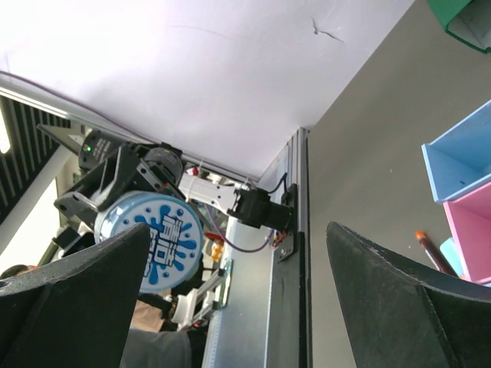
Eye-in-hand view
Question: Looking at the image, how far left or right of the fingertips is the light blue bin seen at (457, 157) in cm? Leave out the unit. Count right as positive.
Answer: 22.6

Question: Teleop check — nudging the hand 9 centimetres forward, would it still be short of the light blue bin seen at (457, 157)? Reply YES or NO.
Answer: YES

